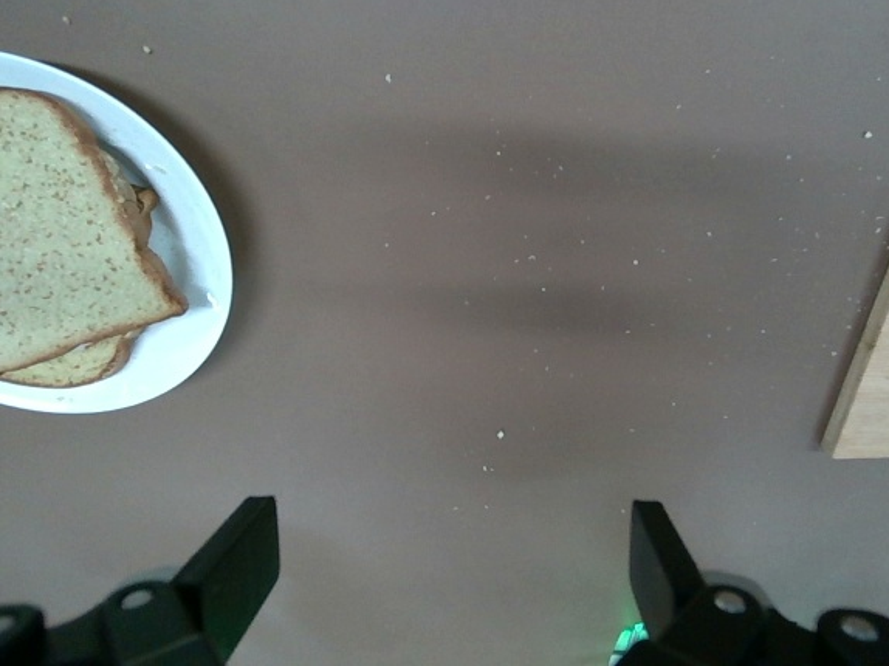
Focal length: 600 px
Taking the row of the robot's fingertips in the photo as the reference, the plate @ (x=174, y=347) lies above it.
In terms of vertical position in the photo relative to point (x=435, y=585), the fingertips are further up.
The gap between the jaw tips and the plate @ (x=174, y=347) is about 28.4 cm.
